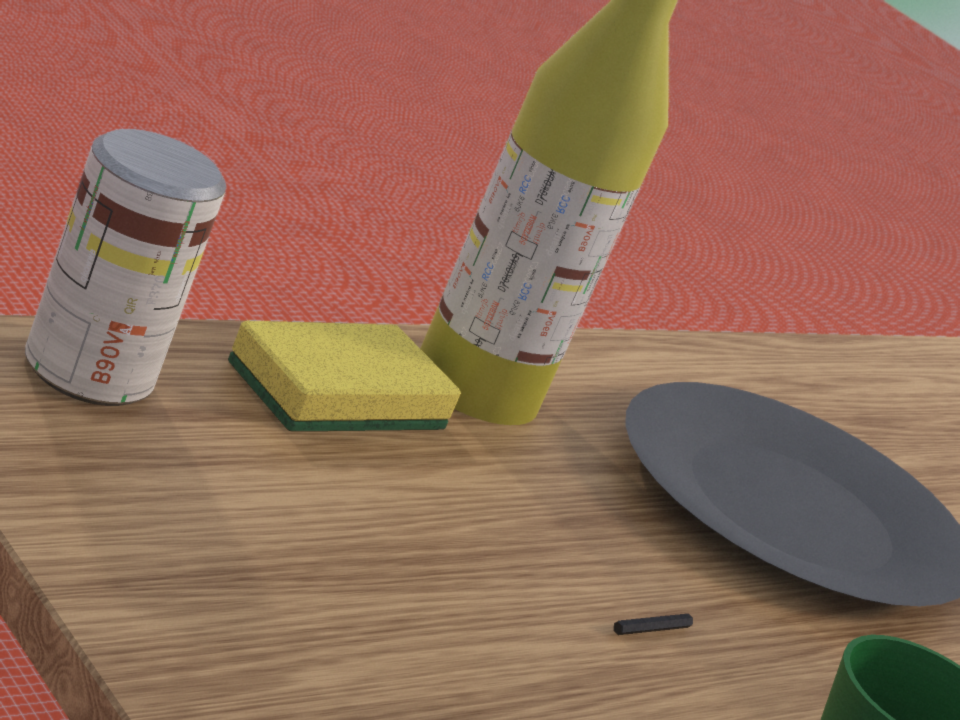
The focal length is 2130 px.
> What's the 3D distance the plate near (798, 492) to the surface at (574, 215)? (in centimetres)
My estimate is 23.7 centimetres.
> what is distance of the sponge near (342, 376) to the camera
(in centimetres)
The depth is 110.1 centimetres.
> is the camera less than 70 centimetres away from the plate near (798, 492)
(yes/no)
No
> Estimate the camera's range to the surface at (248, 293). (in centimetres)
About 307.2 centimetres.
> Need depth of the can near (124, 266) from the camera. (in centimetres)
I'd say 99.5 centimetres.
